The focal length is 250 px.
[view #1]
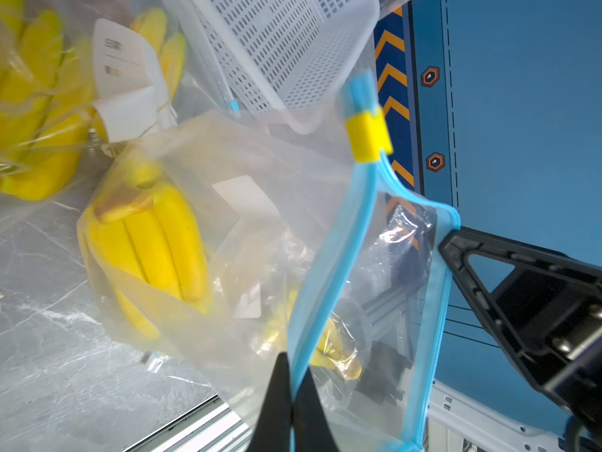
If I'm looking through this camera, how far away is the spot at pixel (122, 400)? ~0.291m.
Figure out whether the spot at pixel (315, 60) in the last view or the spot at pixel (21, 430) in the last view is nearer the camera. The spot at pixel (21, 430) in the last view.
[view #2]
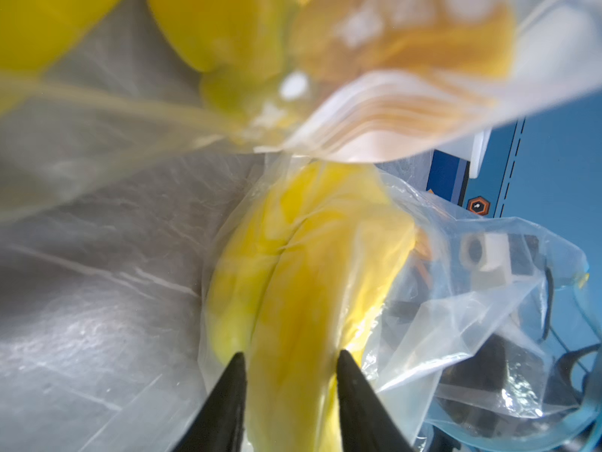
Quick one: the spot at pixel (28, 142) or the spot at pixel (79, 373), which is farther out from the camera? The spot at pixel (79, 373).
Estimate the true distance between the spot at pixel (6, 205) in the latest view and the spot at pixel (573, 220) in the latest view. ~0.782m.
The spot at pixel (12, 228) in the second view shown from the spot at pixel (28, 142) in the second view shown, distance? ~0.027m.
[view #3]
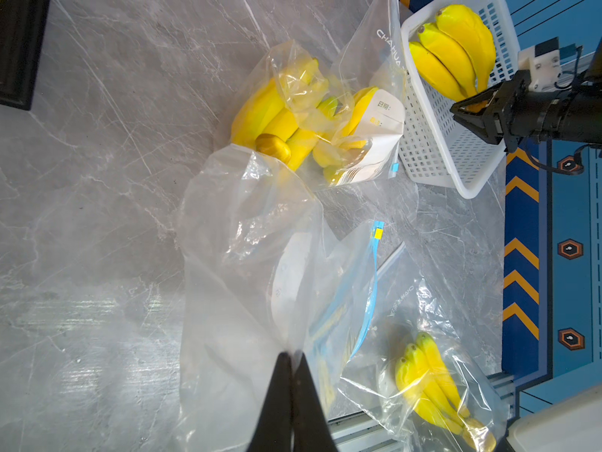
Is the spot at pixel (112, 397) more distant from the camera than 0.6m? No.
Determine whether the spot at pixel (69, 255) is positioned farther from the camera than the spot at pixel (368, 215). No.
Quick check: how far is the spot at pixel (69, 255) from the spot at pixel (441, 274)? ~0.604m.
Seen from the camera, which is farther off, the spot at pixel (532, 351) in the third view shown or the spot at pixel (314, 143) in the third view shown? The spot at pixel (532, 351) in the third view shown.
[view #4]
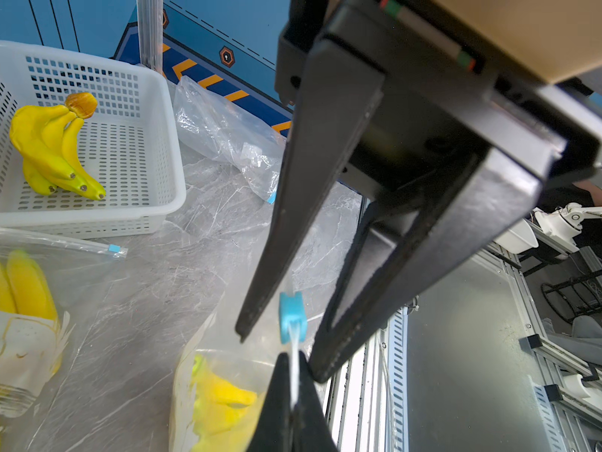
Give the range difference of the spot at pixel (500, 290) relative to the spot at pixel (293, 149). ~0.686m.
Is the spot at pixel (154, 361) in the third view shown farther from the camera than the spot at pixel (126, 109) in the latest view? No.
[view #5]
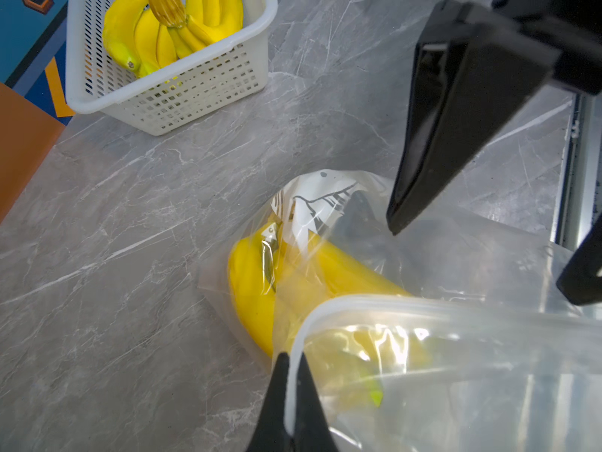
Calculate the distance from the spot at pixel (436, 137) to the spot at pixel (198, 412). ~0.311m.
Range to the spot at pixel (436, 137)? ~0.086m.
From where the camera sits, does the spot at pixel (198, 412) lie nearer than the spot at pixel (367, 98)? Yes.
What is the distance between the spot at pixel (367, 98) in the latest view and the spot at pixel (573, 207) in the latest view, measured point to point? ~0.244m.
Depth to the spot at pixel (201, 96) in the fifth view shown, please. ~0.332m.
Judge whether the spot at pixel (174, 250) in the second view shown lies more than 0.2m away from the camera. No.
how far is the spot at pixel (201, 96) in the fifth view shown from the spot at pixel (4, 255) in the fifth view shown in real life ~0.378m.
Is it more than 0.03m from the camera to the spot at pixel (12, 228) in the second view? Yes.
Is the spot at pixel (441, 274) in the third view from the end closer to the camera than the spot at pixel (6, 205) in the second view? No.
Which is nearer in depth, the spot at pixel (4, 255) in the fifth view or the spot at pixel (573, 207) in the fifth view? The spot at pixel (573, 207) in the fifth view.
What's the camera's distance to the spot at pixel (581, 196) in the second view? ~0.517m.
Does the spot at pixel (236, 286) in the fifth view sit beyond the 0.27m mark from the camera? No.
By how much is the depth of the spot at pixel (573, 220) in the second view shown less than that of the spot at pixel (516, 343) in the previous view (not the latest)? 0.131m.
